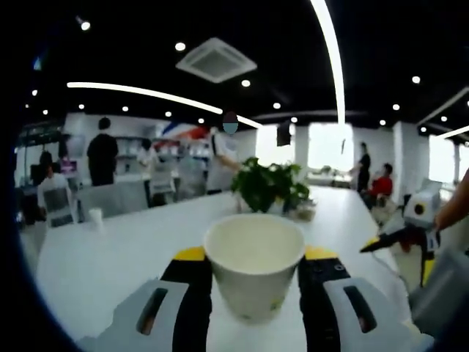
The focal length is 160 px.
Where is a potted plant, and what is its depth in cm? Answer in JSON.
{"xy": [267, 185], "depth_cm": 65.0}
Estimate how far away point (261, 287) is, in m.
0.073
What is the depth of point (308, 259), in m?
0.077
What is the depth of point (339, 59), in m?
1.371
